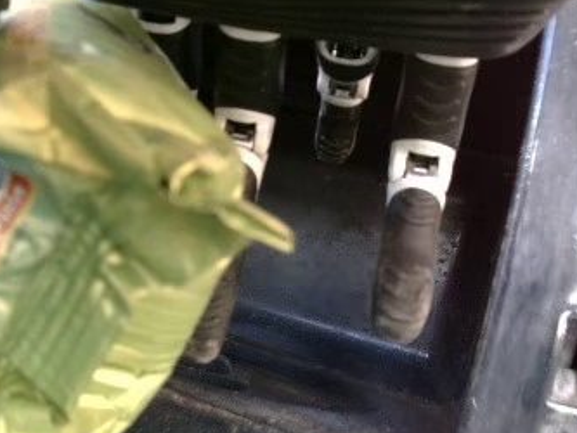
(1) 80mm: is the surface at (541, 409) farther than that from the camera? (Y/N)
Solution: Y
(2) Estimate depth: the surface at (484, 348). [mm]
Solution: About 166mm from the camera.
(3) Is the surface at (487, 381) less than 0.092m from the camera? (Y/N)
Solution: N
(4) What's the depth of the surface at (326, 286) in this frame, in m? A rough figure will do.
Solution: 0.46m.
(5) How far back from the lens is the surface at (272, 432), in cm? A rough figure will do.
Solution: I'd estimate 17cm.
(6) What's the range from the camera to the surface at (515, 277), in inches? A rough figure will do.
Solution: It's about 7in away.
